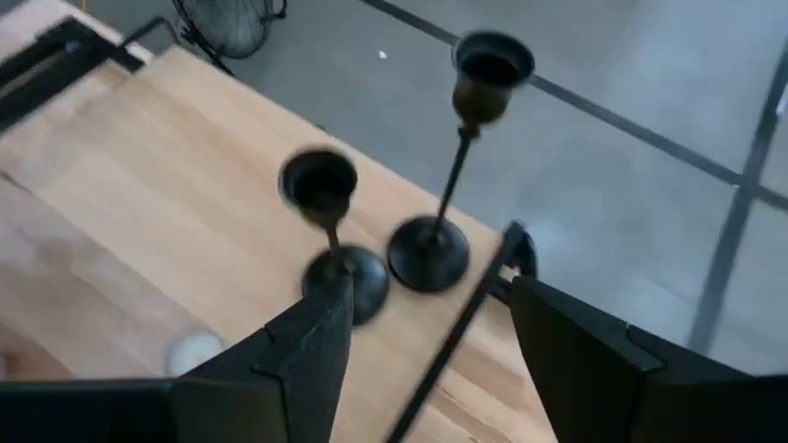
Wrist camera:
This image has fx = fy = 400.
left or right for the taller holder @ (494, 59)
right

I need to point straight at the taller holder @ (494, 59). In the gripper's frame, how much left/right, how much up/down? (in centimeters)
right by 2.6 cm, then up by 6.0 cm

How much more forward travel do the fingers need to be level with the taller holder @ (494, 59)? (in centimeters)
about 7.6 cm

